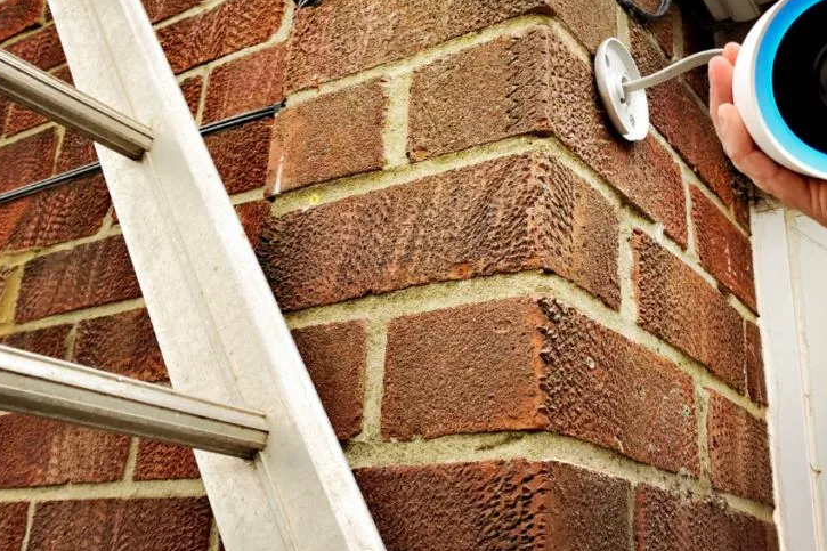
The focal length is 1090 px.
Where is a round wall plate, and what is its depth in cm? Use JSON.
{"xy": [614, 90], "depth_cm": 63.8}
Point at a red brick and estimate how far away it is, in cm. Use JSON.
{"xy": [446, 234], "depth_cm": 57.7}
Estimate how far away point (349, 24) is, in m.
0.671
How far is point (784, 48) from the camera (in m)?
0.507
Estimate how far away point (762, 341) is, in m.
0.834
